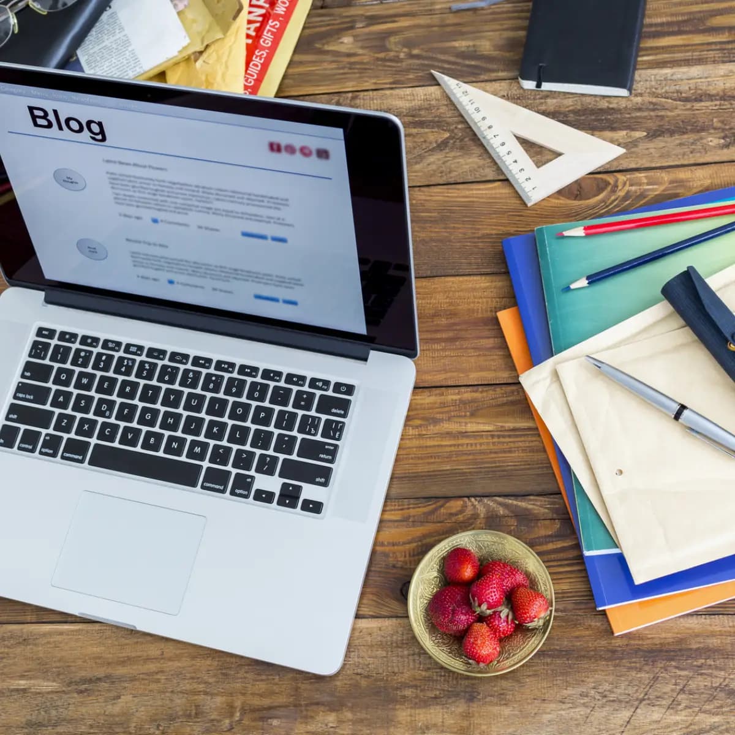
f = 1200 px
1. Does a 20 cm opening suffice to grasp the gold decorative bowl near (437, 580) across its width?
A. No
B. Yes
B. Yes
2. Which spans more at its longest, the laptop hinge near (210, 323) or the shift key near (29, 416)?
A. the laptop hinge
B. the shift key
A. the laptop hinge
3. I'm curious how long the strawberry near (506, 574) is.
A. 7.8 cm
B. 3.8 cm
B. 3.8 cm
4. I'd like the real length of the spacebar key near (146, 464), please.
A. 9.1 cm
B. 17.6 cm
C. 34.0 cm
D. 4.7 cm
A. 9.1 cm
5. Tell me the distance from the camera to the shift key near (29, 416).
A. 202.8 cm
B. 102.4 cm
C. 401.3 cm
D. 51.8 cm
B. 102.4 cm
